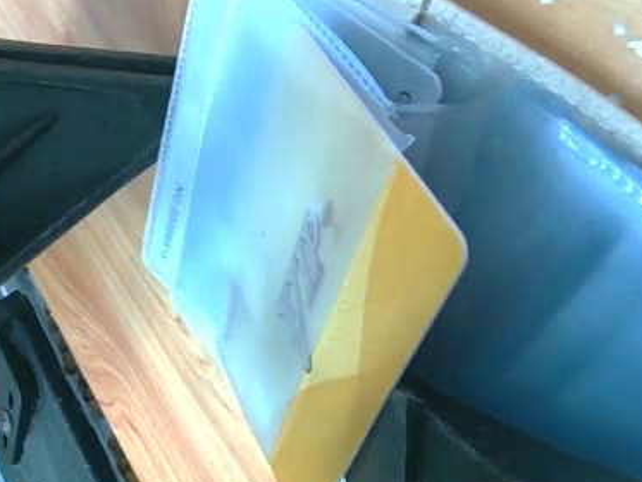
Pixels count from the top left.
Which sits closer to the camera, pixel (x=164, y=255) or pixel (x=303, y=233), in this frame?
Pixel (x=303, y=233)
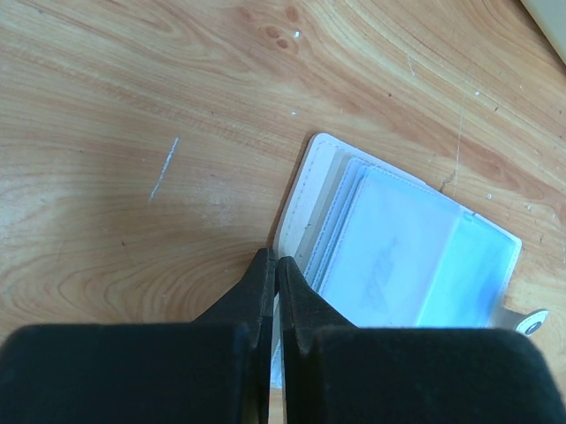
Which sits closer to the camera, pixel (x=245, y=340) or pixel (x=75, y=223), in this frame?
Pixel (x=245, y=340)
